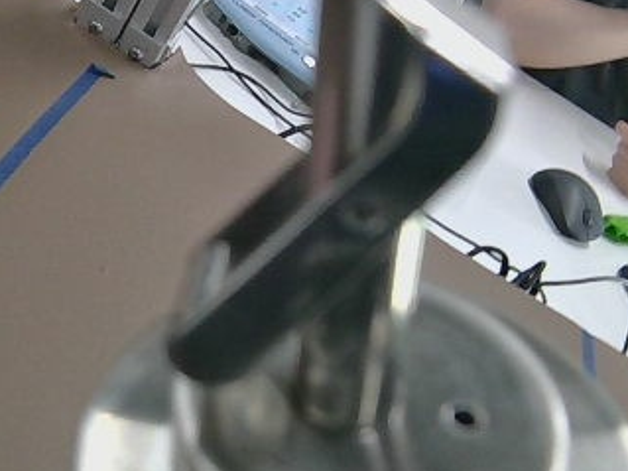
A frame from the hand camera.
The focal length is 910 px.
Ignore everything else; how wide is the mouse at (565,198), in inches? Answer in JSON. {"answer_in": 3.5}
